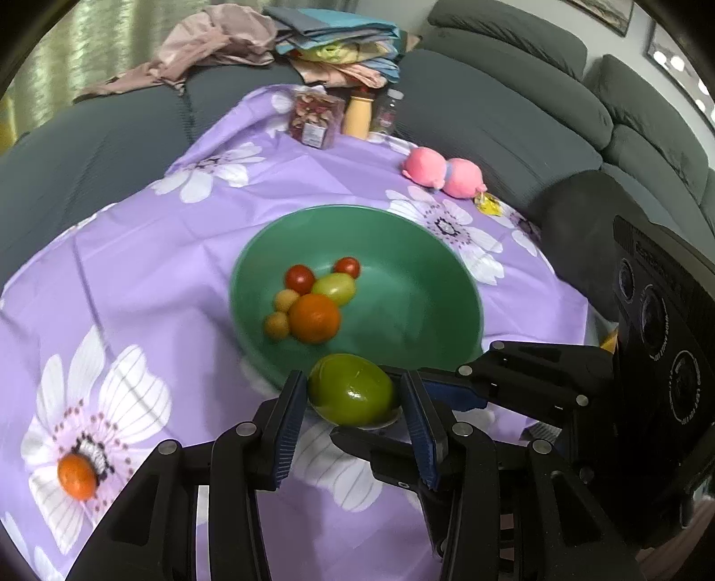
Operator: camera to the surface at 152,232 longer than camera to the orange seen at 315,317? Return a boolean.
Robot: True
Operator: Compare the green fruit seen at 352,395 with the green bowl seen at 456,286: which one is closer to the camera?
Robot: The green fruit
Operator: Let me know the depth of the surface at 255,405.
Robot: 18.4 cm
